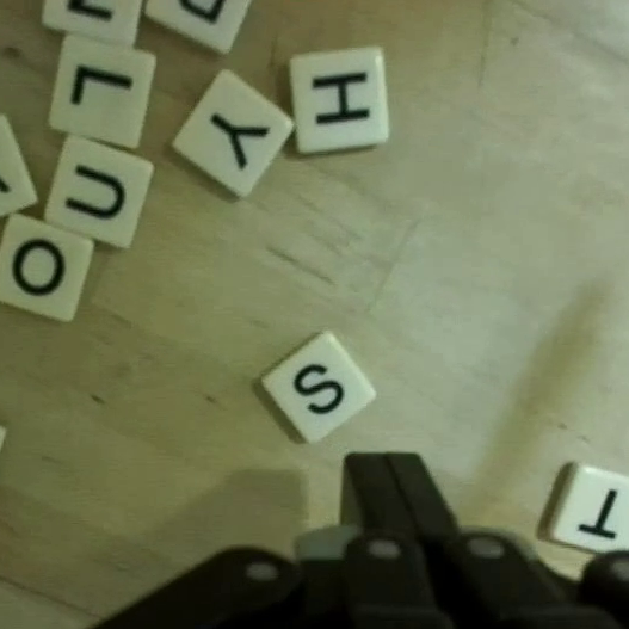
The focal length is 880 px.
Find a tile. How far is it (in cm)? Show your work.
Pixel: (99, 191)
Endpoints: (55, 177), (142, 206)
Apparent size = √((142 - 55)² + (206 - 177)²) = 92 px
Physical size ≈ 1.9 cm
Distance = focal length × physical size / apparent size = 880 × 1.9 / 92 = 18.2 cm
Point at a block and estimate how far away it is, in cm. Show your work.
Pixel: (238, 129)
Endpoints: (206, 173), (261, 95)
Apparent size = √((261 - 206)² + (173 - 95)²) = 95 px
Physical size ≈ 1.9 cm
Distance = focal length × physical size / apparent size = 880 × 1.9 / 95 = 17.6 cm
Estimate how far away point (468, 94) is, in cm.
18.2
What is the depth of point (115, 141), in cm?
18.0
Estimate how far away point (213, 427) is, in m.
0.197
